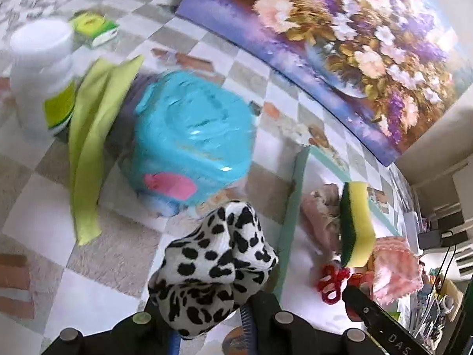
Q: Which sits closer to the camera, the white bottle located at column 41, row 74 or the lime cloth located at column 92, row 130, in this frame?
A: The white bottle is nearer the lens.
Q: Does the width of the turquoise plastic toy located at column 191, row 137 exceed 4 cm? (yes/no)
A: yes
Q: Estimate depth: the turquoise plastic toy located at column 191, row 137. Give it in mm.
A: The camera is 143 mm from the turquoise plastic toy located at column 191, row 137.
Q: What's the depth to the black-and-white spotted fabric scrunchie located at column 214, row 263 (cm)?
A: The camera is 7.9 cm from the black-and-white spotted fabric scrunchie located at column 214, row 263.
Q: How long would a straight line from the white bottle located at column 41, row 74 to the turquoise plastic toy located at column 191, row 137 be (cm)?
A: They're about 12.0 cm apart.
